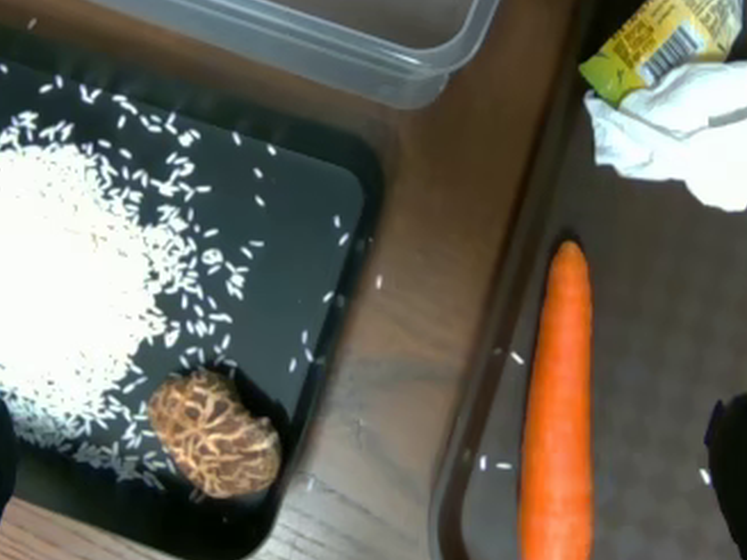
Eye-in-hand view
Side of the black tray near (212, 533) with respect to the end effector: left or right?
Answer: left
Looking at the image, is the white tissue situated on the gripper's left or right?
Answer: right
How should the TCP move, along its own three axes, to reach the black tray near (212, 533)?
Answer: Left by 6.7 cm, down by 21.0 cm, forward by 14.7 cm.
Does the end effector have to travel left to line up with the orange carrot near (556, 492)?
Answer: No.
